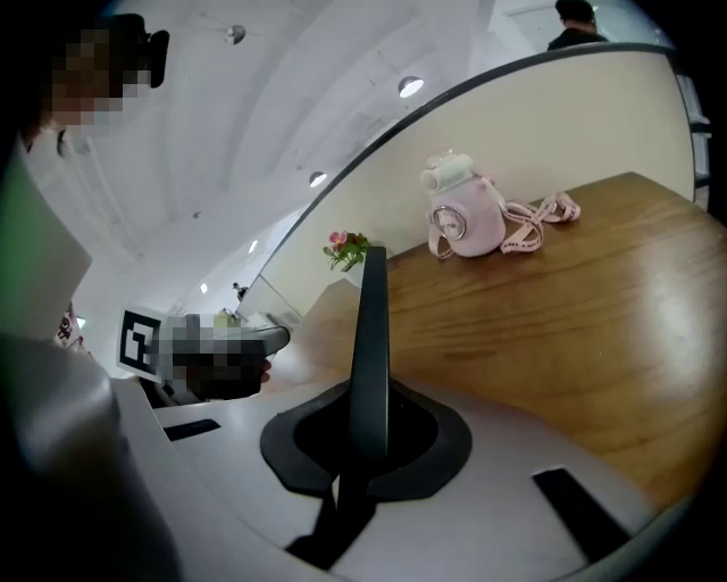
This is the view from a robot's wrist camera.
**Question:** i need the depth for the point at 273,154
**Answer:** 315.0 centimetres.

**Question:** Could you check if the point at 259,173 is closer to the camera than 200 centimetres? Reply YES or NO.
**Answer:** NO.

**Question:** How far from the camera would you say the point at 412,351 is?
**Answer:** 20.5 centimetres.

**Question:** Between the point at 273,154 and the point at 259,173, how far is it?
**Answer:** 61.7 centimetres.

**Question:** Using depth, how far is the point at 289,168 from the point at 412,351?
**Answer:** 549.4 centimetres.

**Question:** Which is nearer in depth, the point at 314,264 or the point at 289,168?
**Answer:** The point at 314,264.

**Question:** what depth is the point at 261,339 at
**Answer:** 15.9 centimetres.

